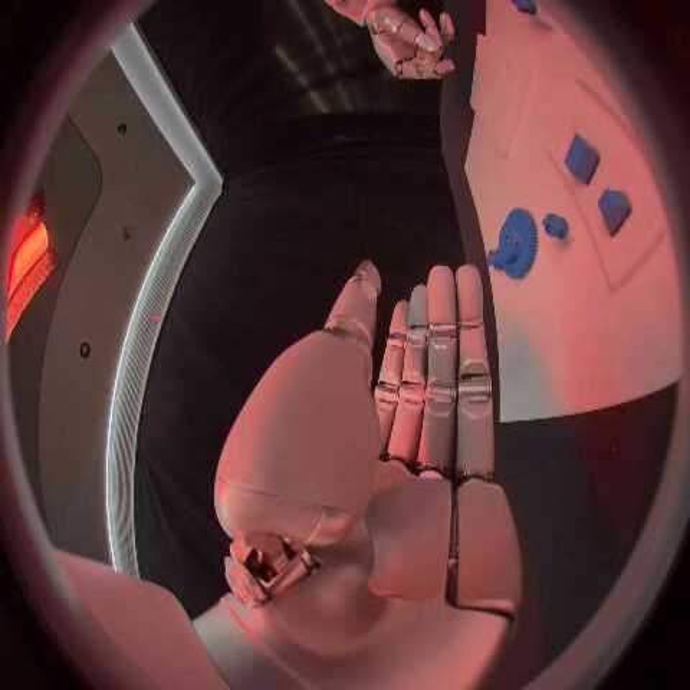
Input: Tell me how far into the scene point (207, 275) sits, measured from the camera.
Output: ~94.0cm.
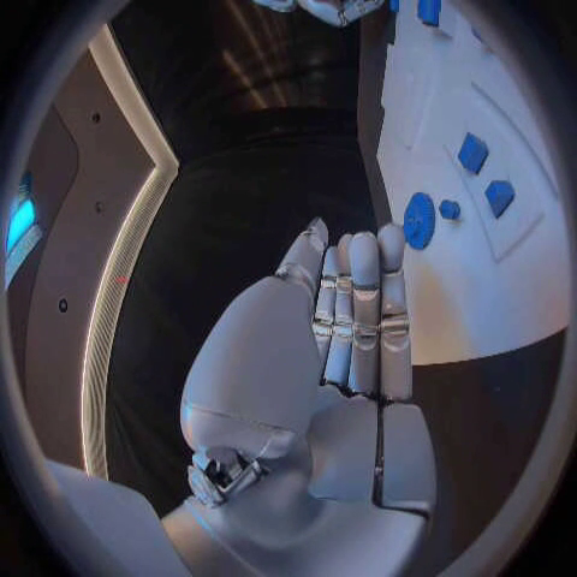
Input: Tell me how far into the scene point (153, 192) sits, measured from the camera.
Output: ~101.3cm.
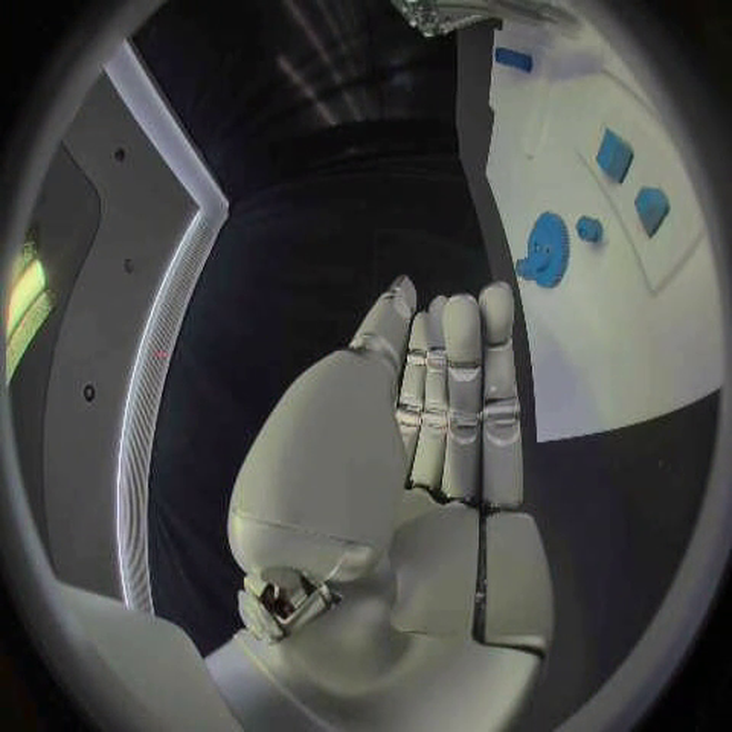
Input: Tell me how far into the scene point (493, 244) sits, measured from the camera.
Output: ~30.1cm.
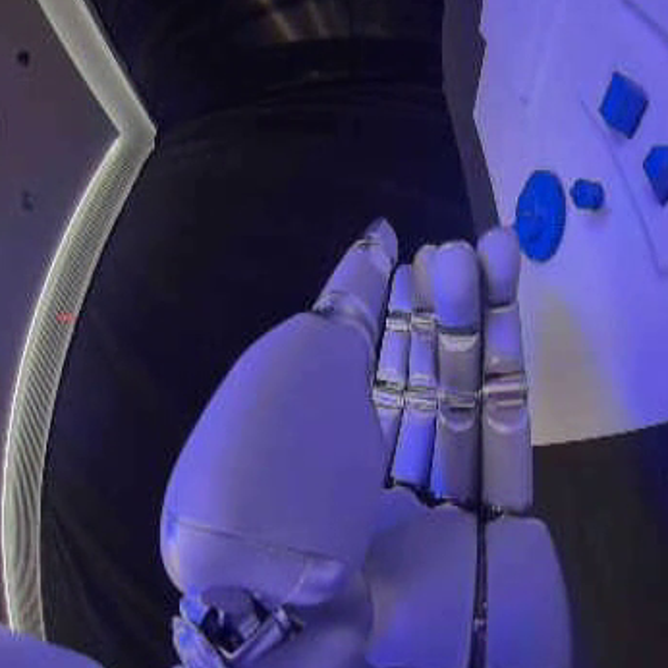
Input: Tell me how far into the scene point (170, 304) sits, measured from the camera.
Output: ~79.5cm.
